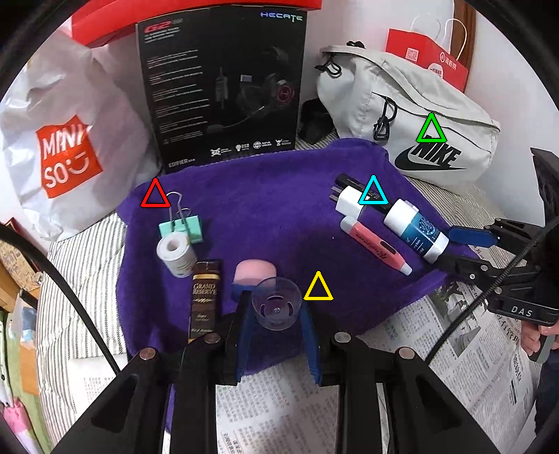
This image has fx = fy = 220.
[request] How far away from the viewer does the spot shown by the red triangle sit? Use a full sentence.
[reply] From the viewpoint of this photo, the spot shown by the red triangle is 213 millimeters away.
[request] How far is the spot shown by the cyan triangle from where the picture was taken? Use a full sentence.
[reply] In camera coordinates, the spot shown by the cyan triangle has a depth of 266 millimeters.
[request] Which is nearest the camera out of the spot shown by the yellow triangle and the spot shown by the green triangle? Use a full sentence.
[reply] Out of the spot shown by the yellow triangle and the spot shown by the green triangle, closest to the camera is the spot shown by the yellow triangle.
